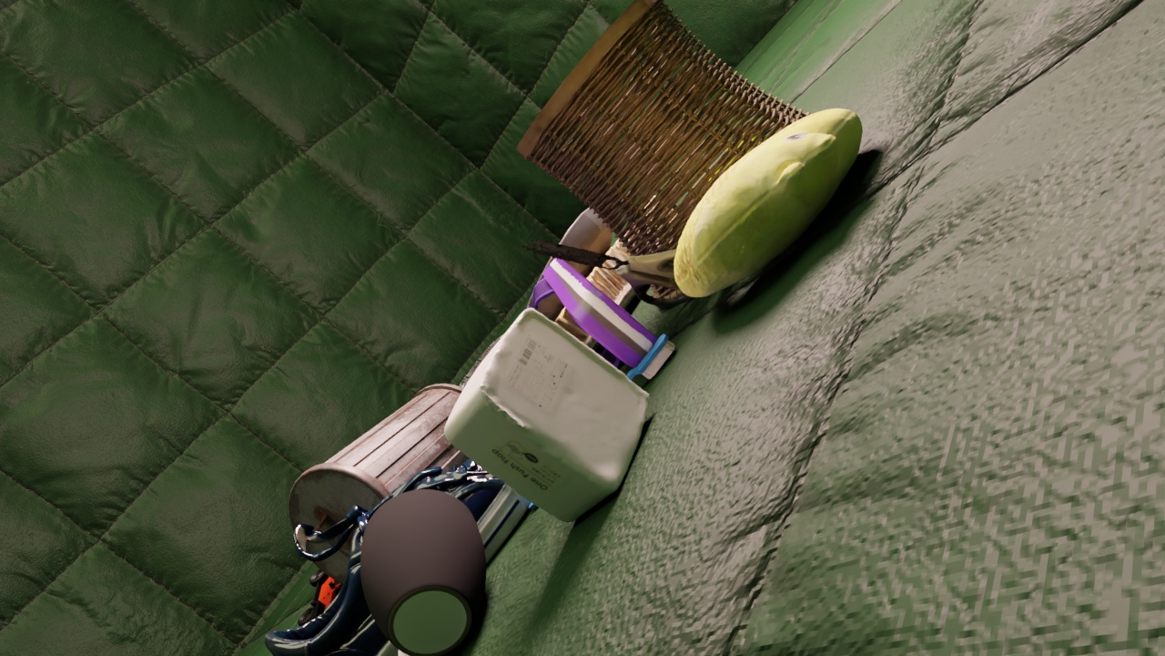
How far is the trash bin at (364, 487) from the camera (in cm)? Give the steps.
Opposite edges: (461, 387), (321, 529)
Real span parallel to the image plane ≈ 19.8 cm
Span in the image = √((461 - 321)² + (529 - 387)²) = 199 px
Focal length ≈ 840 px
Distance = focal length · real span / span in the image = 840 · 19.8 / 199 = 83.6 cm
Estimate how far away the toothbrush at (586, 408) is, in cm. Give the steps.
Opposite edges: (562, 327), (562, 519)
Real span parallel to the image plane ≈ 14.4 cm
Span in the image = 519 - 327 = 192 px
Distance = focal length · real span / span in the image = 840 · 14.4 / 192 = 63.0 cm
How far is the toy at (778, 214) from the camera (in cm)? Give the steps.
Opposite edges: (679, 289), (855, 113)
Real span parallel to the image plane ≈ 17.0 cm
Span in the image = √((855 - 679)² + (289 - 113)²) = 249 px
Distance = focal length · real span / span in the image = 840 · 17.0 / 249 = 57.3 cm
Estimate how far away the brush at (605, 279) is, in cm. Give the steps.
Opposite edges: (564, 231), (635, 307)
Real span parallel to the image plane ≈ 12.1 cm
Span in the image = √((635 - 564)² + (307 - 231)²) = 104 px
Distance = focal length · real span / span in the image = 840 · 12.1 / 104 = 97.7 cm
